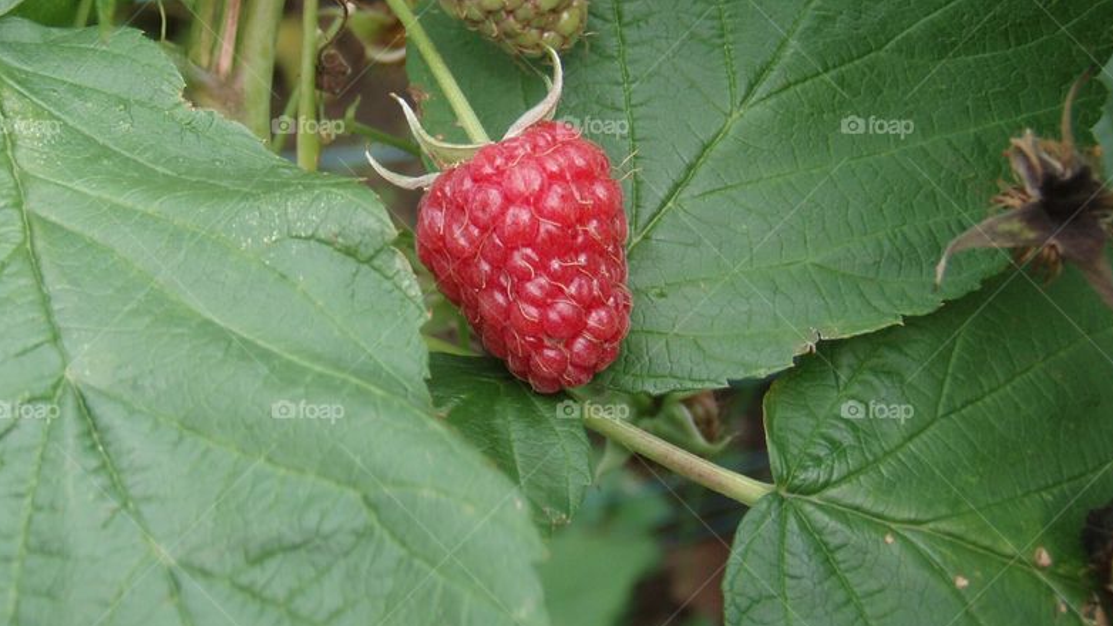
Range to the withered brown flower at (1052, 214)? No need to be exact. Reply in plain English. Approximately 7 in.
How far is pixel (766, 201) located from the ripe red raspberry at (533, 252)? No need to be exact. Reply in plain English. Straight line: 1 in.
Range to the green stem at (396, 7)? No need to be exact. Reply in plain English. About 7 in.
pixel (57, 295) further from lens than the green leaf at (780, 71)
Yes or no? No.
How far does the ripe red raspberry at (533, 252) lie from the point of view of this shot? No need to be exact. Reply in plain English. Approximately 7 in.
Is pixel (17, 480) or pixel (766, 201) the nearer one? Reply in plain English. Pixel (17, 480) sits closer.
